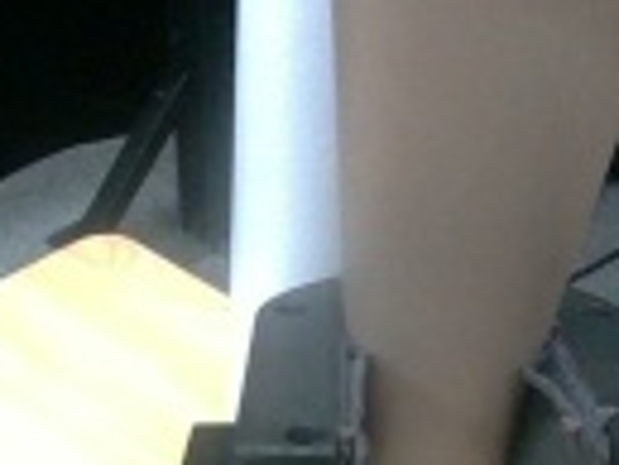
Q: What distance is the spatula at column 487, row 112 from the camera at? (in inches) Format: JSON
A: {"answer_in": 2.8}
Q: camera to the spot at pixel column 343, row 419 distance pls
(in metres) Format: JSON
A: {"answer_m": 0.078}
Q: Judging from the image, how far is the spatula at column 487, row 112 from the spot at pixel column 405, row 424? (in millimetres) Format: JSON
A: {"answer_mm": 32}
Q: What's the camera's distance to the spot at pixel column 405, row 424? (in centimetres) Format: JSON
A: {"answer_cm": 9.1}
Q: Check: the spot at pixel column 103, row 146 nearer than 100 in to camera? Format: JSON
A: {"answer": true}
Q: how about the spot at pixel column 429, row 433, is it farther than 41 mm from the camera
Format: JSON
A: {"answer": true}
